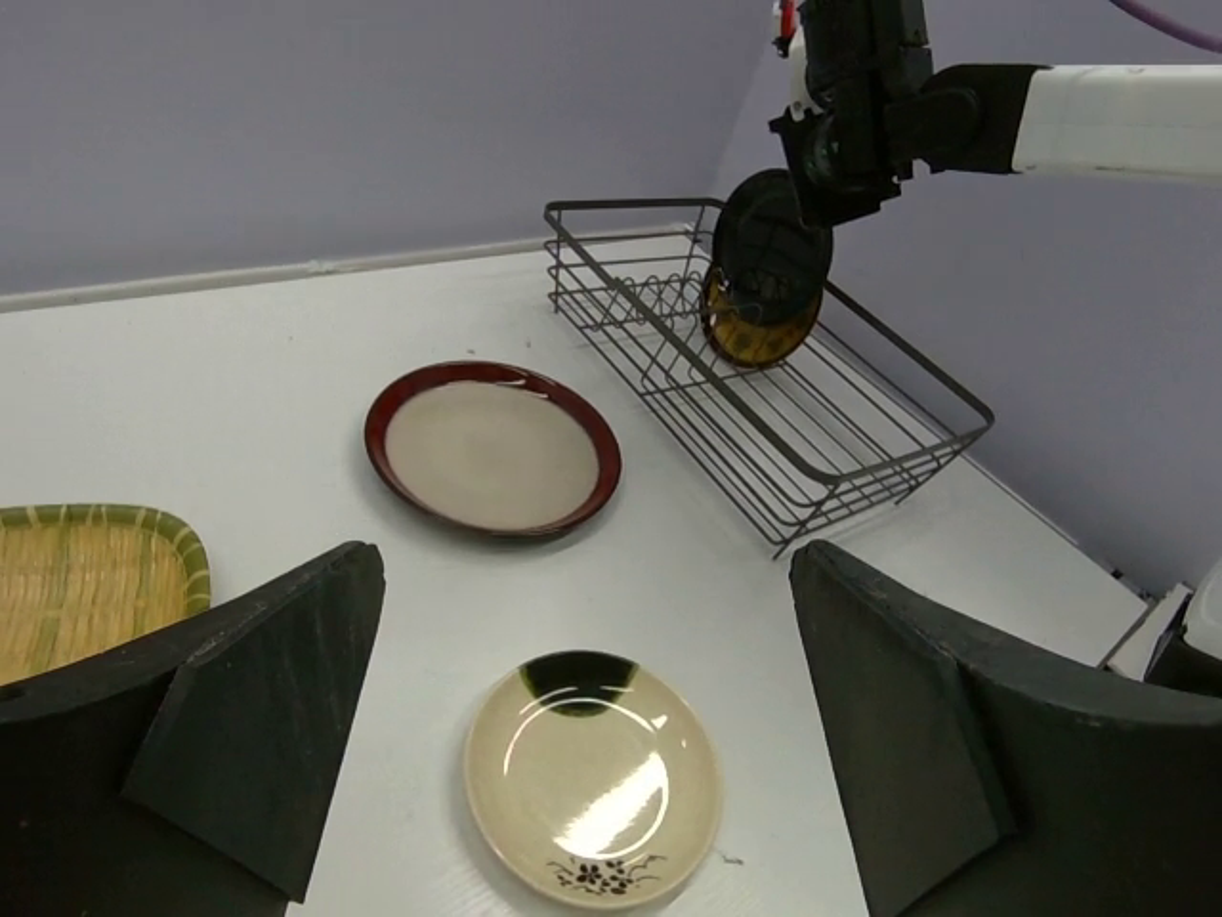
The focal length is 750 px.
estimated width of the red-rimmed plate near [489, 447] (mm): 201
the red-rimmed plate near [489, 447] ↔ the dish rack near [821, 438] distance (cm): 35
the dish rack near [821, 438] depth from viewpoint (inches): 30
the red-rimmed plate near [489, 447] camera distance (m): 0.61
